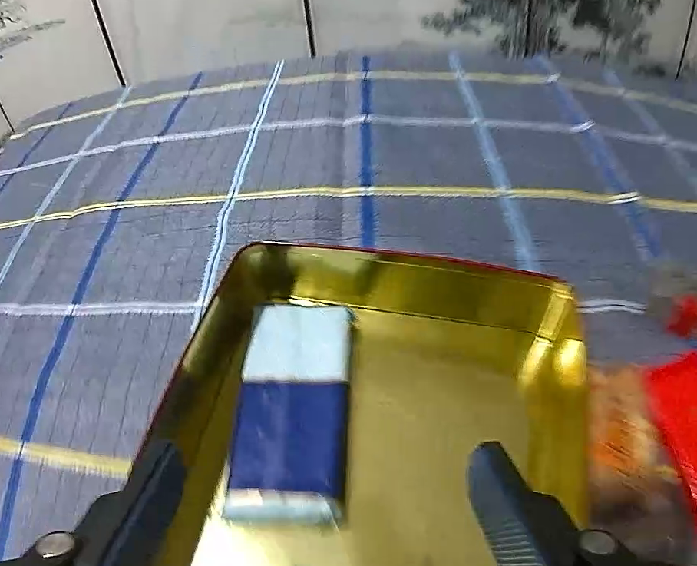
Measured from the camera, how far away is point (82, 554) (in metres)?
0.063

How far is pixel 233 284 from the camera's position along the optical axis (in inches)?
9.40

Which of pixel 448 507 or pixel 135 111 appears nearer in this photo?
pixel 448 507

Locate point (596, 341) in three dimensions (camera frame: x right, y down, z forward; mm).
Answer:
(145, 31, 247)

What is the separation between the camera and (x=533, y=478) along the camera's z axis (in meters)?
0.197

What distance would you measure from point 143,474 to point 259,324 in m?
0.164

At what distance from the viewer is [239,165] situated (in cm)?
38.7

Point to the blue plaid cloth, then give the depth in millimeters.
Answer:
(177, 233), 334 millimeters

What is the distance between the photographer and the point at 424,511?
194mm

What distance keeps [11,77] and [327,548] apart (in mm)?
1467

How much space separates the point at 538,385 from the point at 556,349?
0.072ft

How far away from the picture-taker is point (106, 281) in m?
0.308

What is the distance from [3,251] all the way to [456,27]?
38.66 inches

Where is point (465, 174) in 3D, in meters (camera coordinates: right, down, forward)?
(0.091, -0.085, 0.356)

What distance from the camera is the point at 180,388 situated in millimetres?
199

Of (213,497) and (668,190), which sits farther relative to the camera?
(668,190)

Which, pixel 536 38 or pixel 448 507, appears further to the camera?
pixel 536 38

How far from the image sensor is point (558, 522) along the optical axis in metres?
0.078
